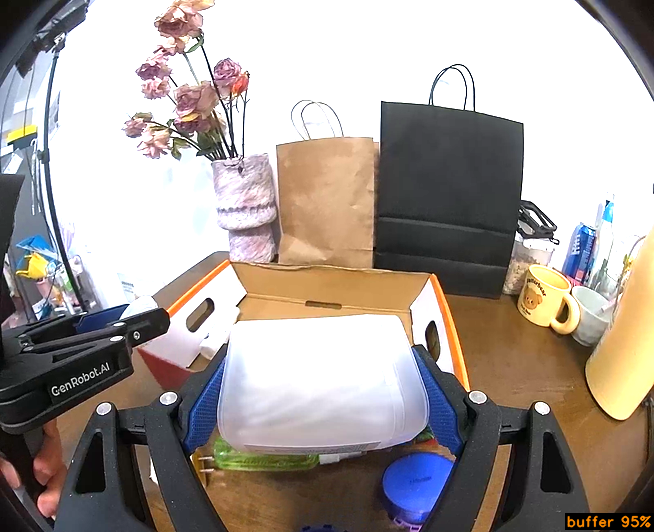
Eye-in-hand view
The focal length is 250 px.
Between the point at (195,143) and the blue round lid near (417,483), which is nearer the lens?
The blue round lid near (417,483).
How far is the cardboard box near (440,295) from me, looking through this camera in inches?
11.2 inches.
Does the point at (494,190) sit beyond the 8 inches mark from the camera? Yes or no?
Yes.
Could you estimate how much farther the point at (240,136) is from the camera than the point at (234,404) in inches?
16.4 inches.
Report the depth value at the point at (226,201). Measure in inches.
17.7 inches.
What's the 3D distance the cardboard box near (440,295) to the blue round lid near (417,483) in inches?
8.5 inches.
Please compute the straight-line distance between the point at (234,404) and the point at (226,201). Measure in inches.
17.5 inches.
